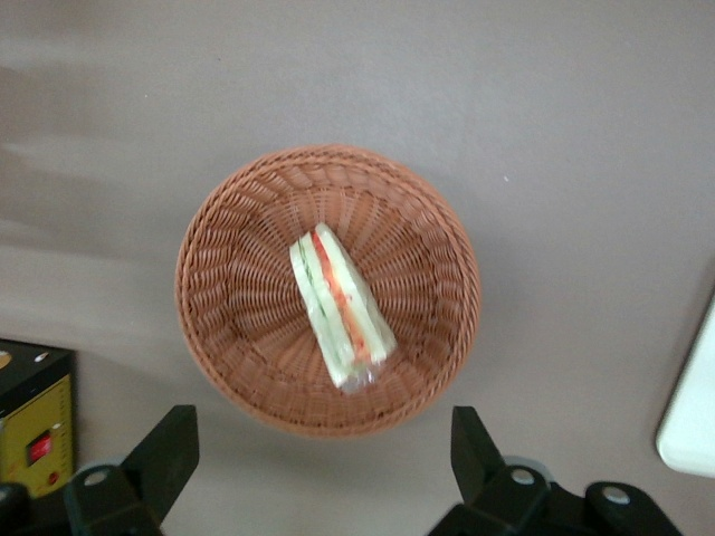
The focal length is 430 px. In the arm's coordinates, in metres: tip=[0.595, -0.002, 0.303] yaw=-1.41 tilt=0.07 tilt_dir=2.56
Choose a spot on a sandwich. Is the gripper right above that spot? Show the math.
Sandwich: at (339, 305)
Going straight down, the gripper lands at: (358, 276)
Offset right in the picture ≈ -0.016 m
Offset up in the picture ≈ -0.021 m
Picture right, in the arm's axes = (cos(yaw), sin(yaw)) = (cos(-1.41), sin(-1.41)) = (0.160, -0.987)
Picture up, in the arm's axes = (-sin(yaw), cos(yaw)) = (0.987, 0.160)
Move = offset right × picture right + offset up × picture up = -0.016 × (0.160, -0.987) + (-0.021) × (0.987, 0.160) = (-0.023, 0.012) m
Target = tip + move = (0.595, -0.002) + (-0.023, 0.012) = (0.572, 0.010) m
Length of the move = √((-0.023)² + 0.012²) = 0.026 m
Lined up (within 0.02 m)? 0.026 ≥ 0.02, so no
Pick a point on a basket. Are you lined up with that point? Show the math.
Basket: at (223, 335)
Going straight down, the gripper lands at: (358, 276)
Offset right in the picture ≈ -0.145 m
Offset up in the picture ≈ -0.076 m
Picture right, in the arm's axes = (cos(yaw), sin(yaw)) = (cos(-1.41), sin(-1.41)) = (0.160, -0.987)
Picture up, in the arm's axes = (-sin(yaw), cos(yaw)) = (0.987, 0.160)
Move = offset right × picture right + offset up × picture up = -0.145 × (0.160, -0.987) + (-0.076) × (0.987, 0.160) = (-0.098, 0.131) m
Target = tip + move = (0.595, -0.002) + (-0.098, 0.131) = (0.497, 0.129) m
Length of the move = √((-0.098)² + 0.131²) = 0.164 m
Lined up (within 0.02 m)? 0.164 ≥ 0.02, so no
